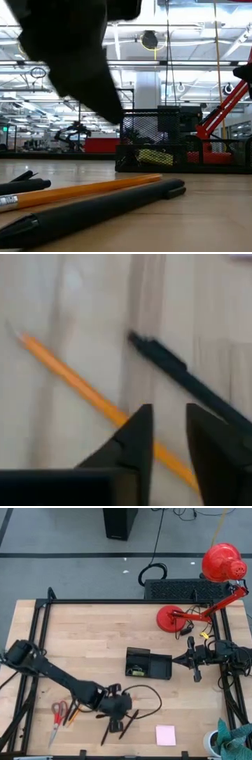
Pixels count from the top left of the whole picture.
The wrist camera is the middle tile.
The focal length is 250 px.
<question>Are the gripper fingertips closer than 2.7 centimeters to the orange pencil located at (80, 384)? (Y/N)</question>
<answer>N</answer>
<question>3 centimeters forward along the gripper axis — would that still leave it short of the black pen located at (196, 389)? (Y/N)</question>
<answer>Y</answer>
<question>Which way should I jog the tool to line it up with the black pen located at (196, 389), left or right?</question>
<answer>Right</answer>
